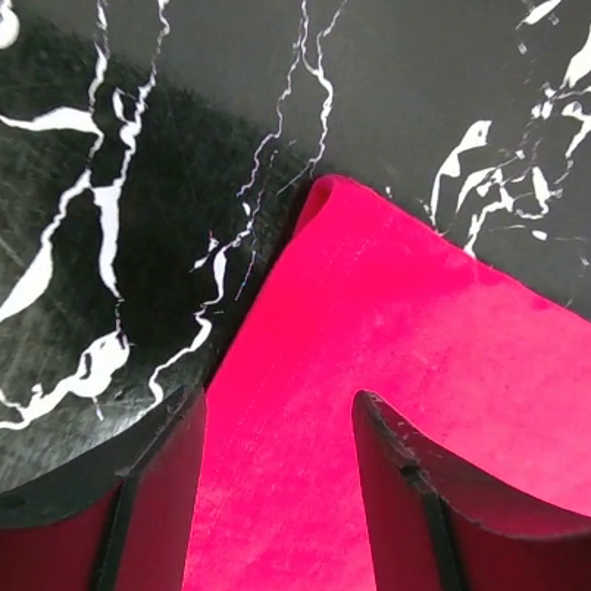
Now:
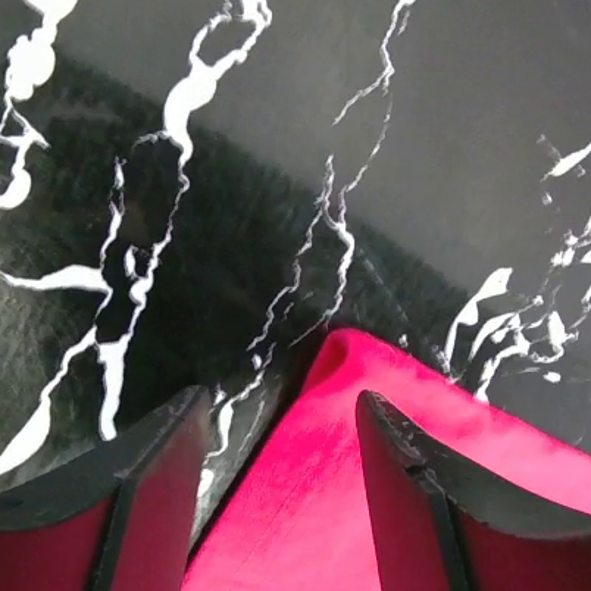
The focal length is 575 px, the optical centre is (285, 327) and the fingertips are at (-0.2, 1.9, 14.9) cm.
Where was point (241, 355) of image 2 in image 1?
[231, 201]
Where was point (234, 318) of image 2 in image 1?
[221, 165]
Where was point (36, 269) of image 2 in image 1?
[28, 111]
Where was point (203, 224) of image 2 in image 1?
[186, 68]
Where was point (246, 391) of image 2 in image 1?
[237, 239]
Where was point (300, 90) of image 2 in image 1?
out of view
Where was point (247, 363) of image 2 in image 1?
[237, 210]
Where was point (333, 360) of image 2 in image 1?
[321, 209]
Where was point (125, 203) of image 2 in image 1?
[109, 46]
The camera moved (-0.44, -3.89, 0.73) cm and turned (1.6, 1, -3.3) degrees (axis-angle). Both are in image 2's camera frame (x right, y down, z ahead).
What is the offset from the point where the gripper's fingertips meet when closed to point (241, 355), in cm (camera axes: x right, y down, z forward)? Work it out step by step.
Match in image 1: (231, 201)
Lens distortion: small
Corrected for the turn = (231, 201) rotated by (-1.6, -1, 3.3) degrees = (228, 214)
Disparity in y = 214 - 355 = -141 px
Pixels from centre = 214 - 327 = -113 px
Depth = (focal length * move down - pixels from centre * move ahead) / disparity = (575 * (-3.89) - (-113) * 0.73) / (-141) = (-2236.75 - (-82.49)) / (-141) = -2154.26 / (-141) = 15.3 cm
Right of the camera = (x - centre x) * depth / focal length = (241 - 285) * 15.3 / 575 = -1.2 cm
Down from the camera = (y - centre y) * depth / focal length = (355 - 327) * 15.3 / 575 = 0.7 cm
Offset = (right, down, depth) - fingertips = (-1.2, 0.7, 15.3) - (-0.2, 1.9, 14.9) = (-1.0, -1.2, 0.4) cm
Is that point where the fingertips would close? maybe
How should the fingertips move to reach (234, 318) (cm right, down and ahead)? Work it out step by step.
Match in image 1: (221, 165)
Lens distortion: small
Corrected for the turn = (221, 165) rotated by (-1.6, -1, 3.3) degrees = (220, 178)
Disparity in y = 178 - 318 = -140 px
Pixels from centre = 178 - 327 = -149 px
Depth = (focal length * move down - pixels from centre * move ahead) / disparity = (575 * (-3.89) - (-149) * 0.73) / (-140) = (-2236.75 - (-108.77)) / (-140) = -2127.98 / (-140) = 15.2 cm
Right of the camera = (x - centre x) * depth / focal length = (234 - 285) * 15.2 / 575 = -1.3 cm
Down from the camera = (y - centre y) * depth / focal length = (318 - 327) * 15.2 / 575 = -0.2 cm
Offset = (right, down, depth) - fingertips = (-1.3, -0.2, 15.2) - (-0.2, 1.9, 14.9) = (-1.1, -2.1, 0.3) cm
Is that point where the fingertips would close? no
